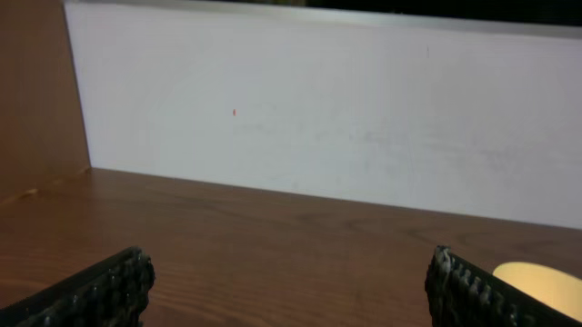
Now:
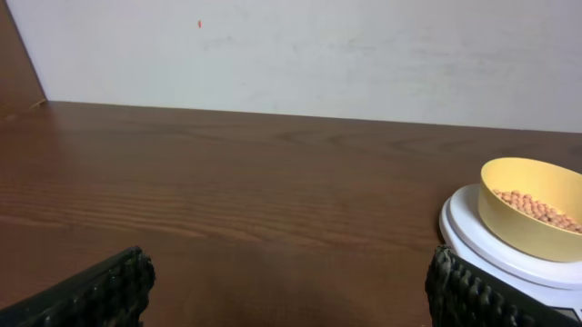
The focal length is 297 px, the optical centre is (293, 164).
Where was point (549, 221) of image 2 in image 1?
out of view
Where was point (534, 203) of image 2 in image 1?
hidden
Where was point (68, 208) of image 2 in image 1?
hidden
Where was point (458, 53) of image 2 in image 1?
[469, 148]
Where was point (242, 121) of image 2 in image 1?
[264, 198]
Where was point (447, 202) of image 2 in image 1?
hidden
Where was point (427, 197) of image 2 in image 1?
hidden
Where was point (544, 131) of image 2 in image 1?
[562, 226]
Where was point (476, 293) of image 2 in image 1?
on the gripper
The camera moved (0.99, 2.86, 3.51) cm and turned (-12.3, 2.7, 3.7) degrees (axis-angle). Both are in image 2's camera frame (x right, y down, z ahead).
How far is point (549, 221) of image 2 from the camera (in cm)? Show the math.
In image 1: out of view, so can't triangulate
Depth ≈ 29.2 cm
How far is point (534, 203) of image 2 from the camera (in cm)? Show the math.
In image 1: hidden, so can't triangulate
Depth ≈ 31.6 cm
